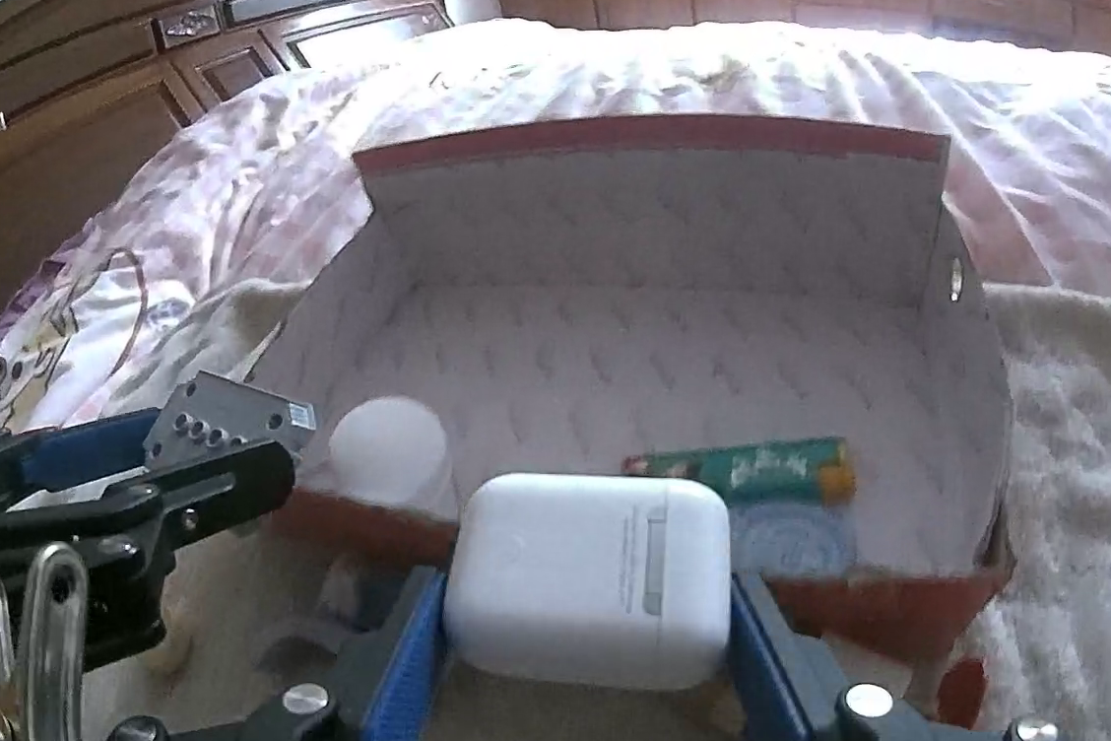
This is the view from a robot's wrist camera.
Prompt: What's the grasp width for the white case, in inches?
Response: 2.0 inches

